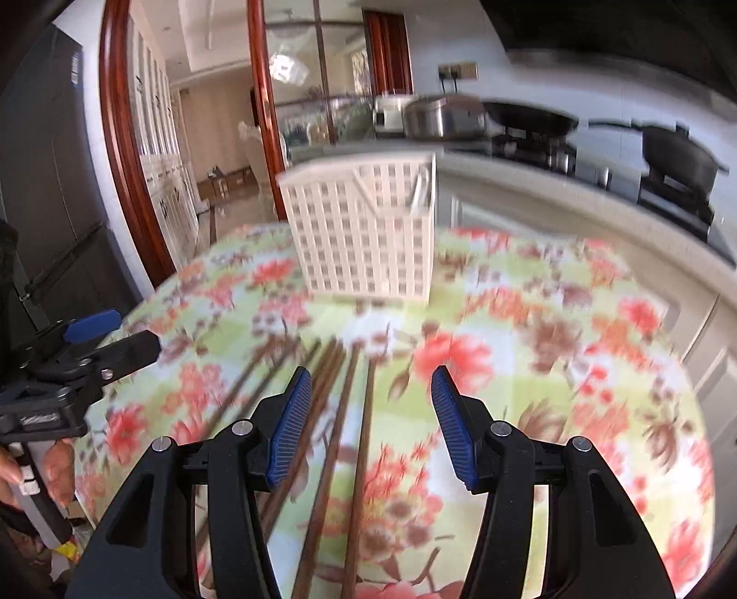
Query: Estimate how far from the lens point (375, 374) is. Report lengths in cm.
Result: 23.8 centimetres
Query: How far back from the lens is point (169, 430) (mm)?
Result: 197 millimetres
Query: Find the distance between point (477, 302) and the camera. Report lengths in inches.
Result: 11.9 inches
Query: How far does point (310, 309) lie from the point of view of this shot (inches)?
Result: 12.7 inches
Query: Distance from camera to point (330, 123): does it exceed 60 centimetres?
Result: yes
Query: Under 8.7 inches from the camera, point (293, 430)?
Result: yes
